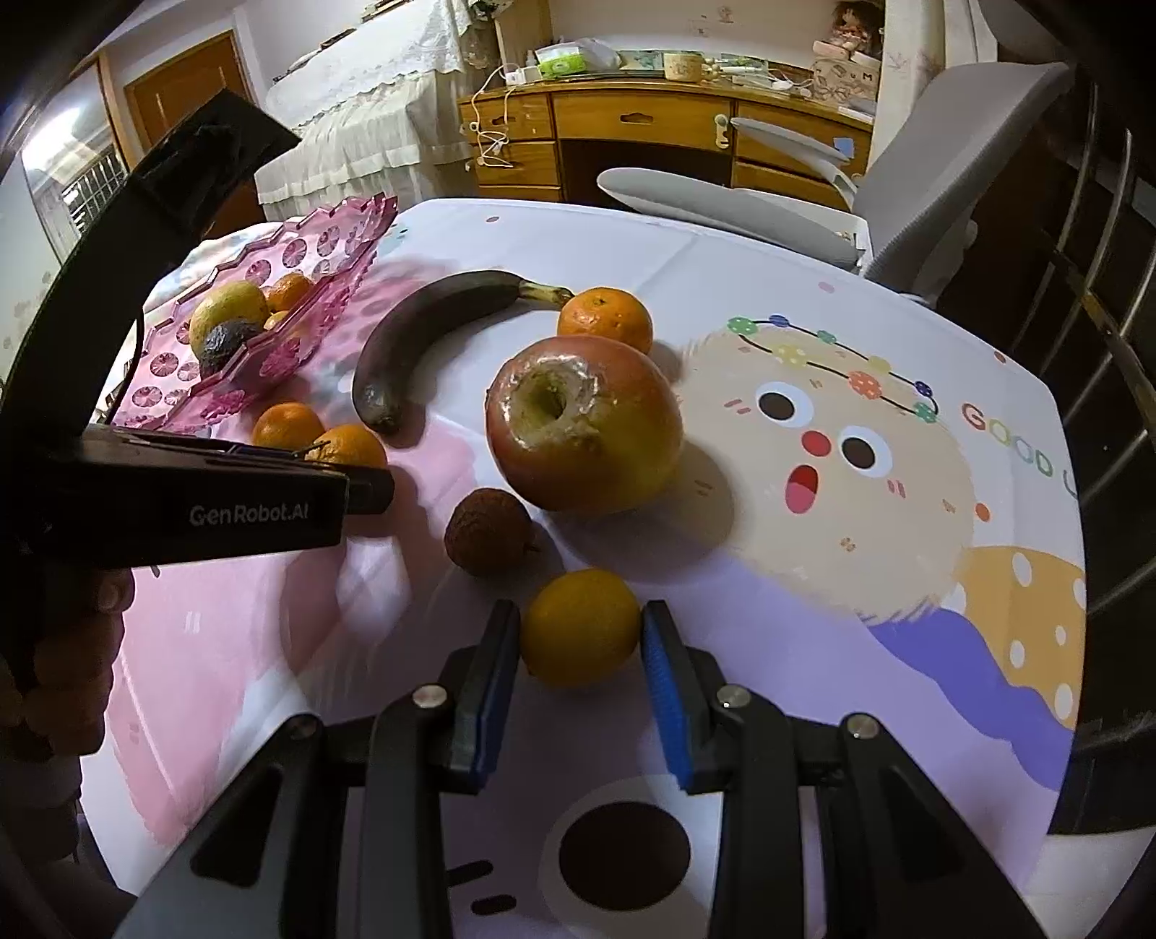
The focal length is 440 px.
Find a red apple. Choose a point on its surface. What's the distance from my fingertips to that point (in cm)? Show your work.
Where the fingertips would meet: pixel (583, 619), depth ~ 12.9 cm
Red apple: pixel (586, 425), depth ~ 12.7 cm
Forward = object depth - fingertip depth = 12.7 - 12.9 = -0.2 cm
Right of the fingertips ~ 0.1 cm
Down from the fingertips ~ -5.7 cm
Total distance = sqrt(forward**2 + right**2 + down**2) = sqrt((-0.2)**2 + 0.1**2 + (-5.7)**2) = 5.7 cm
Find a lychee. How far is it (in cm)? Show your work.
Position in the image: (487, 531)
Opposite edges: (458, 566), (521, 503)
Span in pixels = sqrt((521 - 458)**2 + (566 - 503)**2) = 89 px
Physical span ~ 3.1 cm
Depth = focal length * physical span / span in pixels = 440 * 3.1 / 89 = 15.3 cm
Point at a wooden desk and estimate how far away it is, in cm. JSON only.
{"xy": [650, 122], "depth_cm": 78.0}
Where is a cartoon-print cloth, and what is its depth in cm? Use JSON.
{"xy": [831, 448], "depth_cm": 17.6}
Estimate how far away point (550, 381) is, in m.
0.137
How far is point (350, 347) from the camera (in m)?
0.258
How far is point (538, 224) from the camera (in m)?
0.327
